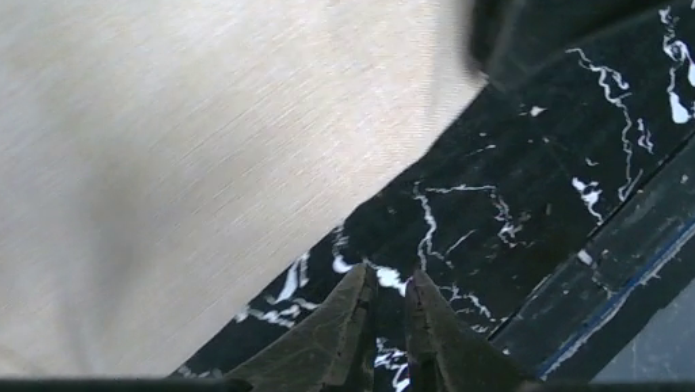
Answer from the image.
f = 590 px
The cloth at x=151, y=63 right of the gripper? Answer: No.
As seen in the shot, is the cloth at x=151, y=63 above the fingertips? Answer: Yes.
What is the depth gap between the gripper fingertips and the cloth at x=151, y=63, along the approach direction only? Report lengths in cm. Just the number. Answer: 5.8
